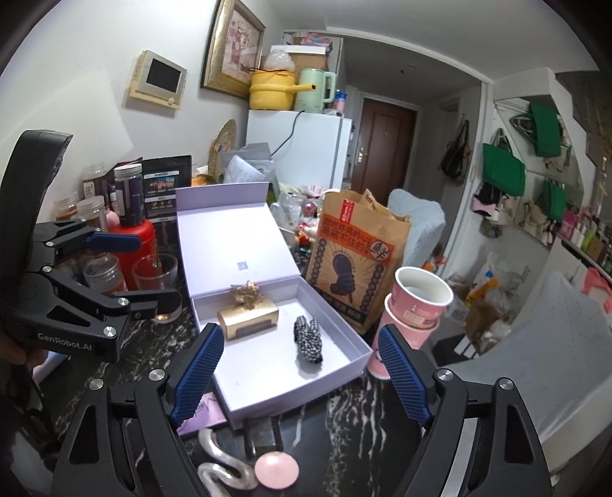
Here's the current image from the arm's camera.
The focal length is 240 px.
shallower of the spot at pixel (x=498, y=242) and the spot at pixel (x=204, y=446) - the spot at pixel (x=204, y=446)
lens-to-spot at pixel (x=225, y=419) distance - 24 cm
the spot at pixel (x=257, y=382) distance to camera - 31 cm
range to the spot at pixel (x=326, y=458) - 22 cm
distance between the spot at pixel (x=204, y=446) and the spot at pixel (x=498, y=242) - 236 cm
